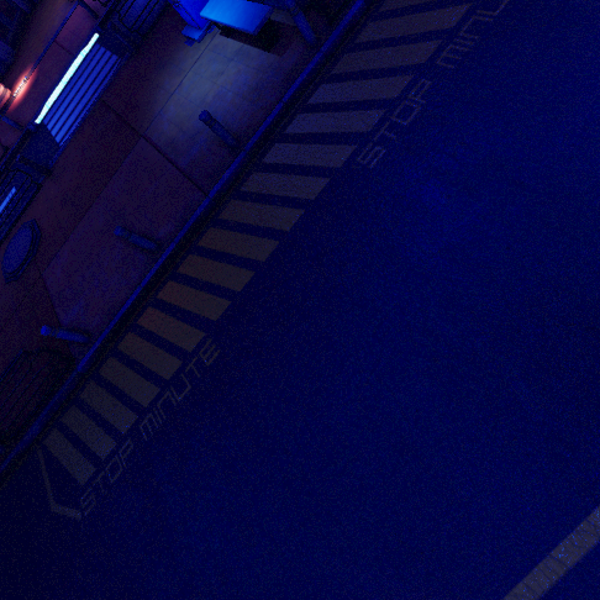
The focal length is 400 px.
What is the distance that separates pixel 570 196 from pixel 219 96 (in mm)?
7492

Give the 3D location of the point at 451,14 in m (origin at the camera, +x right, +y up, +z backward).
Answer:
(2.60, 4.98, -6.78)

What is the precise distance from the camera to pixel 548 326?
4984mm

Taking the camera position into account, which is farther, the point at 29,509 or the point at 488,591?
the point at 29,509

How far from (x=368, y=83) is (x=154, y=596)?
31.3 ft

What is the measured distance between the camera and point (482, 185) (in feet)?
18.9

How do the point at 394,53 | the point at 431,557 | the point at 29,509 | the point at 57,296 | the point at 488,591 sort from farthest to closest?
the point at 57,296 > the point at 29,509 > the point at 394,53 > the point at 431,557 > the point at 488,591

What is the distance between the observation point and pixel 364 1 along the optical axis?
7.65 meters

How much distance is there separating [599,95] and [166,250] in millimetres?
7694

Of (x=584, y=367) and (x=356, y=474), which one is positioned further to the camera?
(x=356, y=474)

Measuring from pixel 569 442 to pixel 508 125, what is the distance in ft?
13.8

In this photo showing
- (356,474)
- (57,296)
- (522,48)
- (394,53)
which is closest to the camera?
(356,474)

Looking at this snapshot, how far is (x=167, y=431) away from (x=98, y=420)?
6.89 ft

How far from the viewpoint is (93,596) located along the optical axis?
7099mm

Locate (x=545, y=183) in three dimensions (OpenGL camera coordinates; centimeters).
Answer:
(318, 156, -540)

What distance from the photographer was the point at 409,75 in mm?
6857

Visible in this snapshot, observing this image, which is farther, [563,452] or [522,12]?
[522,12]

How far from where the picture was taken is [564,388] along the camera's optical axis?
4.77 meters

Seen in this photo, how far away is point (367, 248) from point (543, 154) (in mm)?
2624

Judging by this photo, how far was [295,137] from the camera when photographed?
7.76 m

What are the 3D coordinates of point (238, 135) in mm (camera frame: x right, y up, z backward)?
(-1359, 3626, -8320)

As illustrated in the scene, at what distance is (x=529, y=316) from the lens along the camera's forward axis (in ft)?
16.7

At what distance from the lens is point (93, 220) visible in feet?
33.8
